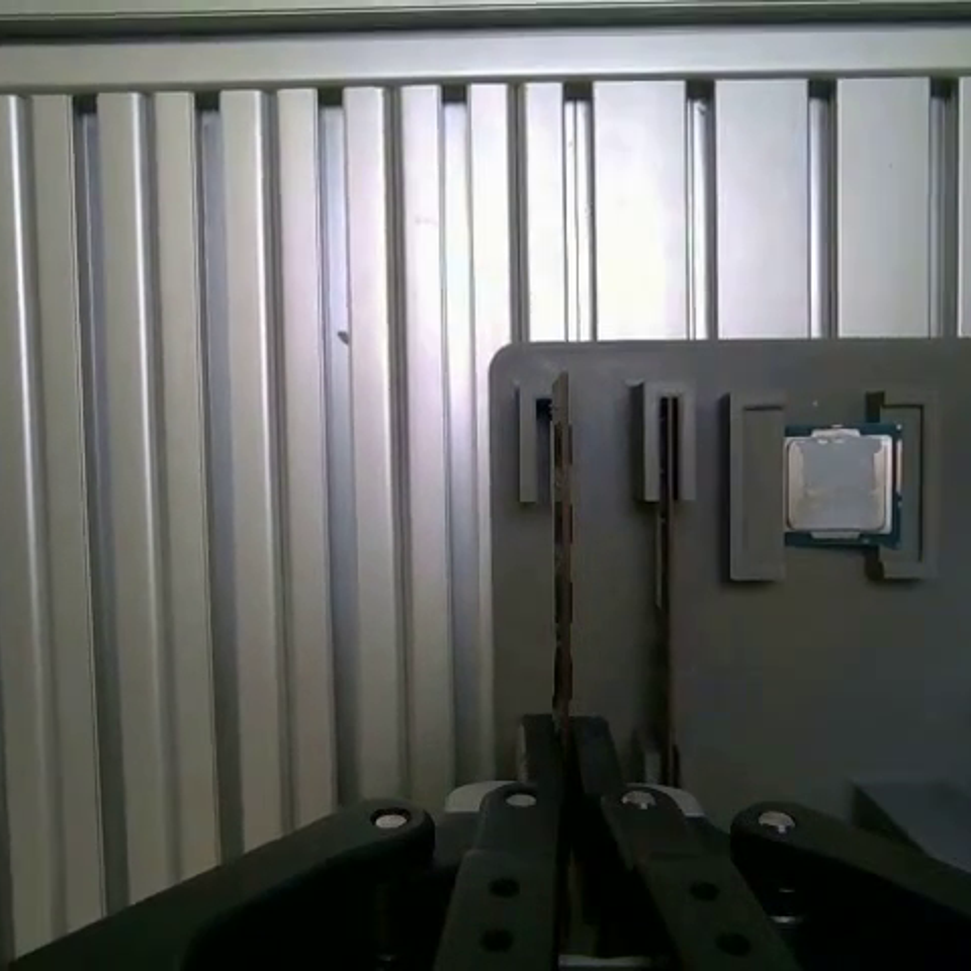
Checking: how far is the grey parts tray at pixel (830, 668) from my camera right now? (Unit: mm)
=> About 256mm.
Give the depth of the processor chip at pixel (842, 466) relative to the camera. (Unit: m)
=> Roughly 0.243m.
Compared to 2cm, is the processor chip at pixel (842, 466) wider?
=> yes
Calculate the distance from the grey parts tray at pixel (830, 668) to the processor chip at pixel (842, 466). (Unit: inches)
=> 2.6in or so.
